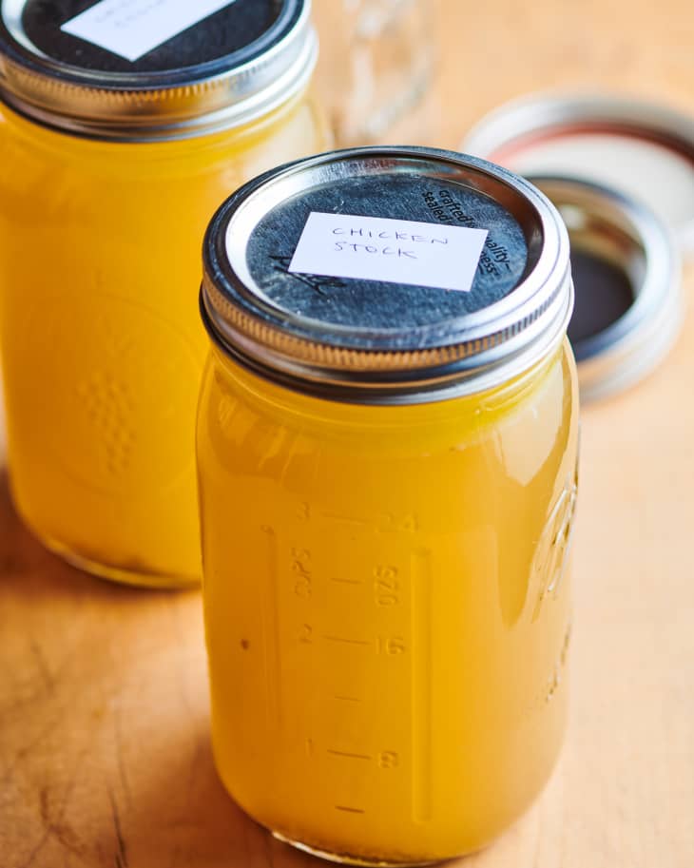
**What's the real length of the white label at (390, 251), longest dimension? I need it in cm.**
4.5

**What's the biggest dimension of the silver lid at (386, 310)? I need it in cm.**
8.8

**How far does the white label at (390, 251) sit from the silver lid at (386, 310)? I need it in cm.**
2.6

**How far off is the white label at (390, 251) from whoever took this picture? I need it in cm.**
50.8

